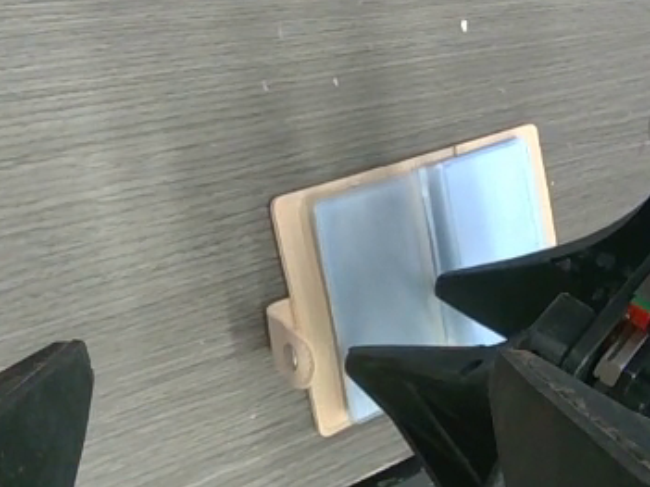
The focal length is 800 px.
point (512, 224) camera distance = 0.39 meters.
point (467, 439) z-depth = 0.28 meters.
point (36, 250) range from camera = 0.27 meters.
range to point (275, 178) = 0.32 meters.
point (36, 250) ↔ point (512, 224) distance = 0.23 meters.
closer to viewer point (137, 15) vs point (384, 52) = Point (137, 15).
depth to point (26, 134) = 0.26 meters.
